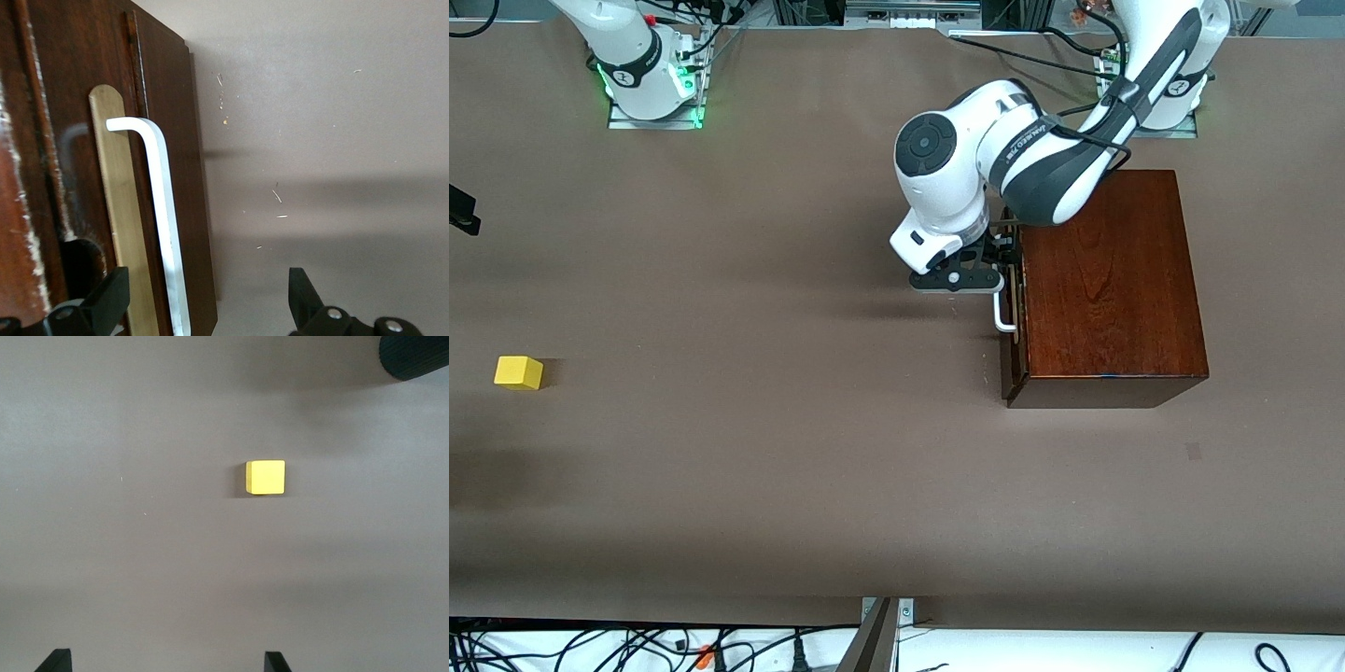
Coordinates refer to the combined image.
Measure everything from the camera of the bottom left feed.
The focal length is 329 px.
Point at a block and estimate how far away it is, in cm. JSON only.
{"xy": [266, 477], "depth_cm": 48.8}
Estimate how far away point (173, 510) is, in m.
0.55
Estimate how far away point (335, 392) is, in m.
0.51
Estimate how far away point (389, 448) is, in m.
0.53
